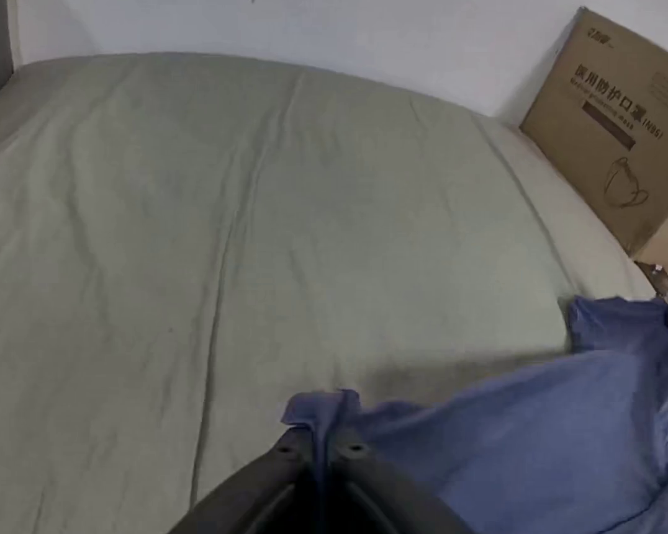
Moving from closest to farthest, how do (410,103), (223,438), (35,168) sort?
(223,438)
(35,168)
(410,103)

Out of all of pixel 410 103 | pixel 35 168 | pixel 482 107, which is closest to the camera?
pixel 35 168

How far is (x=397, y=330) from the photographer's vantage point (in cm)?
32.4

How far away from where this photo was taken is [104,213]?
1.043 ft

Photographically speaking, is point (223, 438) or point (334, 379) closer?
point (223, 438)

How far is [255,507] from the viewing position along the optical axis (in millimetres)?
64

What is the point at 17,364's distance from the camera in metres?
0.19

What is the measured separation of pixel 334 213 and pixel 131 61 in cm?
63.8

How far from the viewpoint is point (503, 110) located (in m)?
1.00

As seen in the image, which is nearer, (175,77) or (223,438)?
(223,438)

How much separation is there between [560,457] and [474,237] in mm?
306

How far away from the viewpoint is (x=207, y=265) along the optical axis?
0.31m

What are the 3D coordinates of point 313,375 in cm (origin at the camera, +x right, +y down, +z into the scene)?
(-1.6, 8.6, 27.0)

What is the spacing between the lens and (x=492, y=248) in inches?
18.43

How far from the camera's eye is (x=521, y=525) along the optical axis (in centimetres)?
21.7

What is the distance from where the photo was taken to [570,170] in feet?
2.84

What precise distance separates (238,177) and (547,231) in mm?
532

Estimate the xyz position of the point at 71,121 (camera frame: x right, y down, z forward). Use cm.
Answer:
(-39.9, -23.1, 41.5)

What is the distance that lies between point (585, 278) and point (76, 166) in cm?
78.0

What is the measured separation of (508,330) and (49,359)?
1.474 ft

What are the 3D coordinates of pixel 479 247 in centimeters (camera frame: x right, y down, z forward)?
(19.9, -2.8, 45.8)

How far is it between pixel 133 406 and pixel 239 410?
0.257 ft

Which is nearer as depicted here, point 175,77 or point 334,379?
point 334,379
